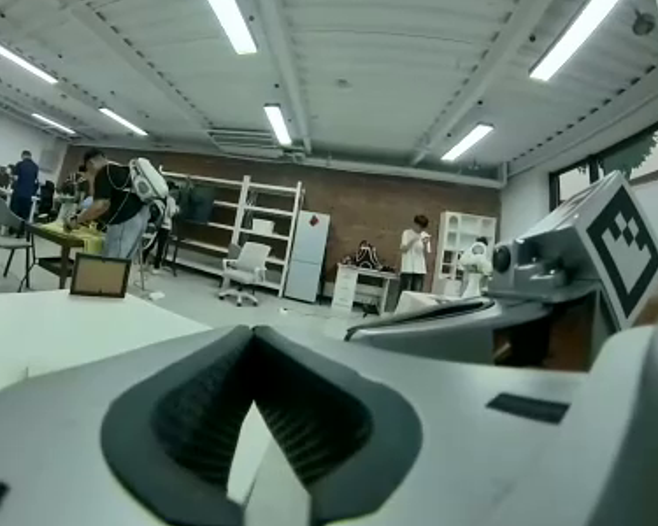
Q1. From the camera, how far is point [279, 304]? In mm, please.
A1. 3976 mm

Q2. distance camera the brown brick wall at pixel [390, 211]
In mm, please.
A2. 4835 mm

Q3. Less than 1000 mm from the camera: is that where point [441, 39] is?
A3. No

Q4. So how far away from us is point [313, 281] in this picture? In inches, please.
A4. 175.4 in

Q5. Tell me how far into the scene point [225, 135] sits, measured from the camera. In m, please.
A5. 4.033 m

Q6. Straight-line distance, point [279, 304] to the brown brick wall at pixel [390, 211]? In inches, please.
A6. 99.1 in

